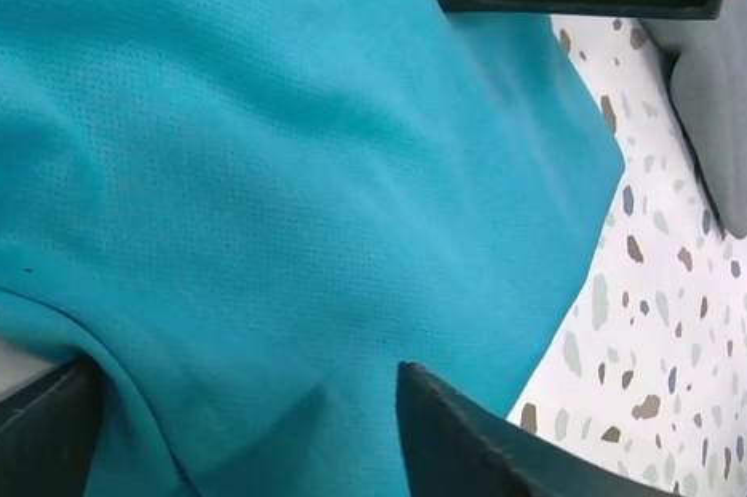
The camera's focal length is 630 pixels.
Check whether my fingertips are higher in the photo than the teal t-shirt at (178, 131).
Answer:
No.
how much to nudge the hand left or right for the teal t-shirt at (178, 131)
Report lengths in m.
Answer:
My estimate is 0.016 m to the left.
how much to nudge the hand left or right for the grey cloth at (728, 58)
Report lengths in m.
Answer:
My estimate is 0.256 m to the right.
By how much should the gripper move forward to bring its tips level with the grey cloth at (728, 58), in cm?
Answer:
Approx. 23.2 cm.
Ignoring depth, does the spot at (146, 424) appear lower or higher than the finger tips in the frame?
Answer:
The spot at (146, 424) is lower in the frame.
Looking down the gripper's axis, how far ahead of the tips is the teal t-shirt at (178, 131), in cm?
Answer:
4.0 cm in the pointing direction.
